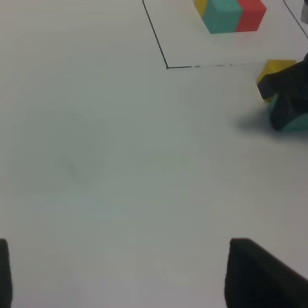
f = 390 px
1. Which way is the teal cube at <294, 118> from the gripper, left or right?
Right.
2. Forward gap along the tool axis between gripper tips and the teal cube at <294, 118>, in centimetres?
31.5 cm.
